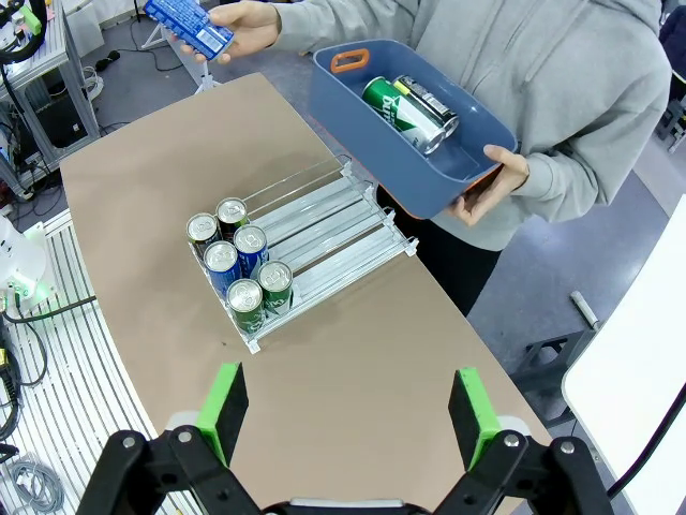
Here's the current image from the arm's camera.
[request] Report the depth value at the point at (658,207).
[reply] Somewhere near 2.343m.
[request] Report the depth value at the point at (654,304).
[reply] Somewhere near 0.834m.
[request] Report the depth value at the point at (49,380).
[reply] Somewhere near 0.672m.
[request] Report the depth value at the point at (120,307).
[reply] Somewhere near 0.647m.
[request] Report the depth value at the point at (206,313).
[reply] Somewhere near 0.667m.
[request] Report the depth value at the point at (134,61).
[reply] Somewhere near 2.135m.
